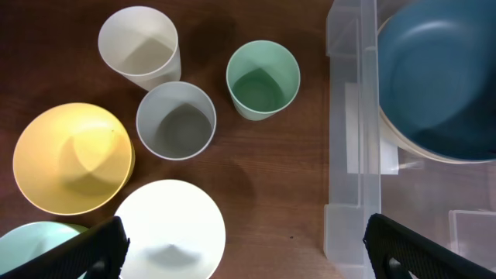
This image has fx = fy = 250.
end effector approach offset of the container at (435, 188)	20.5 centimeters
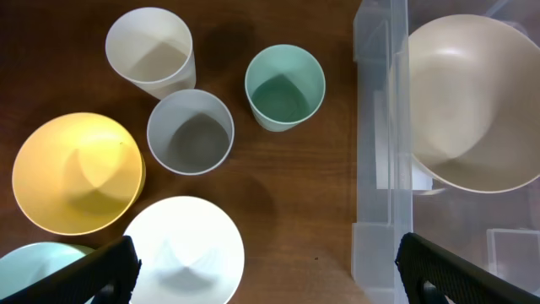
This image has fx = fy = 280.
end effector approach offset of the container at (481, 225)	19.4 centimeters
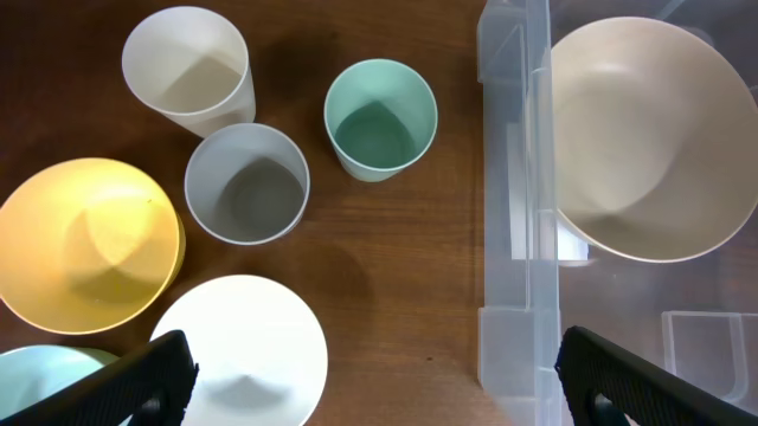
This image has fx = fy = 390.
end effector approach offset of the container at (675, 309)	20.3 centimeters
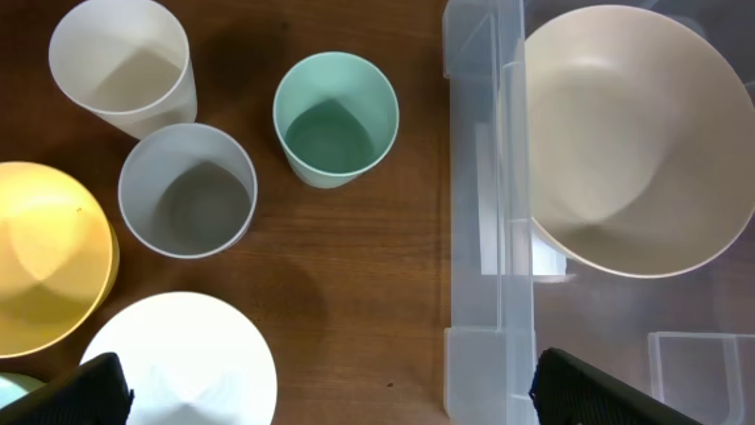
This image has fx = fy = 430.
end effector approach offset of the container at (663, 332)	20.2 centimeters
